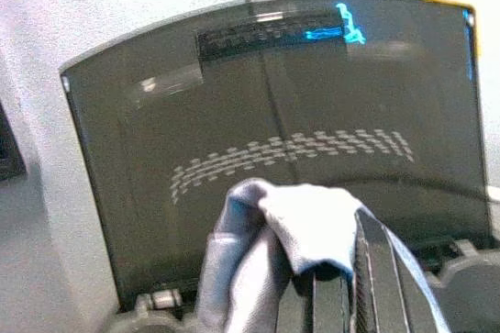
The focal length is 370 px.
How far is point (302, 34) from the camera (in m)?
0.377
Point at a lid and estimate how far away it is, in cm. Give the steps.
Position in the image: (347, 91)
Opposite edges: (89, 172), (478, 104)
Size in the image = sqrt((478 - 89)^2 + (172 - 104)^2) = 395 px
True size: about 41.8 cm
Distance = focal length * true size / size in the image = 370 * 41.8 / 395 = 39.2 cm
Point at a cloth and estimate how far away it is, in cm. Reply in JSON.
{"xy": [273, 231], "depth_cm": 9.6}
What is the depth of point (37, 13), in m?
0.486
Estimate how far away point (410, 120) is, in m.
0.407
